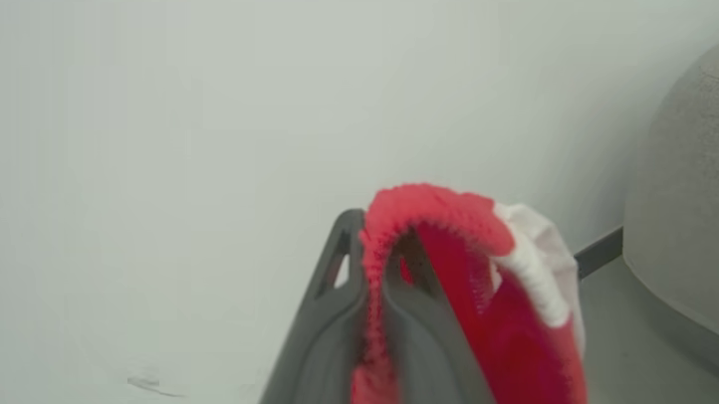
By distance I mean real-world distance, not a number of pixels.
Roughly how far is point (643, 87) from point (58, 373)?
65.0cm

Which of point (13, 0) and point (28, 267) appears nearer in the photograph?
point (13, 0)

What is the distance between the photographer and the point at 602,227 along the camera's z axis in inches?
25.40

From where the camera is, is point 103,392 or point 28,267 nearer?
point 28,267

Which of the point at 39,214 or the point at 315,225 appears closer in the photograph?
the point at 39,214

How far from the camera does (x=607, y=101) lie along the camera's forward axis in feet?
1.749

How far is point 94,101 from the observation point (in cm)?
31.6

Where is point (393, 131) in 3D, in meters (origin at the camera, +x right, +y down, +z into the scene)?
(0.031, -0.062, 0.426)

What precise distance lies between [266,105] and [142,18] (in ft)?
0.334

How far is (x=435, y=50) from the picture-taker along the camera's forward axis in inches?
16.00

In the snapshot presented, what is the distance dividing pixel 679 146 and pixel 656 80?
0.209 metres

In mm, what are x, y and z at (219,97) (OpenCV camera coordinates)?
(-100, -76, 349)

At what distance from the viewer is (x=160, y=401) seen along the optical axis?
0.447 meters

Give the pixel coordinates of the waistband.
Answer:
[433,209]

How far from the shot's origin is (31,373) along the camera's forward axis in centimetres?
38.3

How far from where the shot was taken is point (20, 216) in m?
0.329

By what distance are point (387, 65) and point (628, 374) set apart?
0.413 metres

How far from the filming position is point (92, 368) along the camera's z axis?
0.403 meters
